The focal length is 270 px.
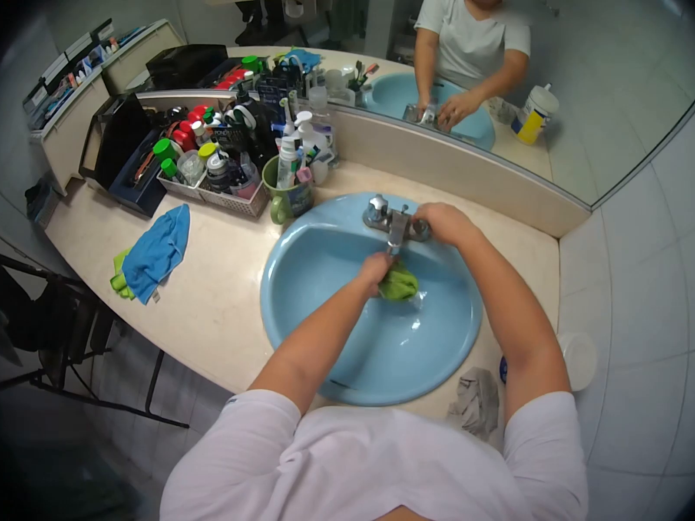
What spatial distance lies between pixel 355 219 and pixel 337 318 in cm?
25.0

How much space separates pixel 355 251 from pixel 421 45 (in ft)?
2.457

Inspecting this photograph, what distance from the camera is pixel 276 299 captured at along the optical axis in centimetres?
52.6

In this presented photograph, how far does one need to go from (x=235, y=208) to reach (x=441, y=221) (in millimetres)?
452

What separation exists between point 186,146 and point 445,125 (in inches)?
27.73

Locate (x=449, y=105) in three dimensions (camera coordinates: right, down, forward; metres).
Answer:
(0.267, -0.413, 0.586)

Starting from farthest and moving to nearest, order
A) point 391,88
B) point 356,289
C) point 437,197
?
point 391,88
point 437,197
point 356,289

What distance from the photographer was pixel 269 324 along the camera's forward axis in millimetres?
507

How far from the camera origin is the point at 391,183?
63.1 cm

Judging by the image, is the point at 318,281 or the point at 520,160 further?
the point at 520,160

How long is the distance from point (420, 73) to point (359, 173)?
46.0cm

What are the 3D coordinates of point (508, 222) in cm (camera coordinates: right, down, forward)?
(42.2, -9.7, 60.8)

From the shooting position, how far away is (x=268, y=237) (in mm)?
580

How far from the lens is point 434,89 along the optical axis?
2.786 feet

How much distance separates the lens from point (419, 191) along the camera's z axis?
0.629 meters

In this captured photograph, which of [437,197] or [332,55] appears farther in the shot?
[332,55]

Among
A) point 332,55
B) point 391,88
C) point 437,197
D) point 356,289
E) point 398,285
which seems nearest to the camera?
point 356,289

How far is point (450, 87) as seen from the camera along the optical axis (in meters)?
0.815

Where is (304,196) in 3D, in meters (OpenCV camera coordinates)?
(-0.091, -0.135, 0.545)

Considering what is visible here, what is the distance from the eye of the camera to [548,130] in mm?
705

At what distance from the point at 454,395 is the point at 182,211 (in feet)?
2.525

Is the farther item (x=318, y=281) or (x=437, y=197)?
(x=437, y=197)

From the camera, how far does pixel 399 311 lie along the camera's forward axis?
625 millimetres
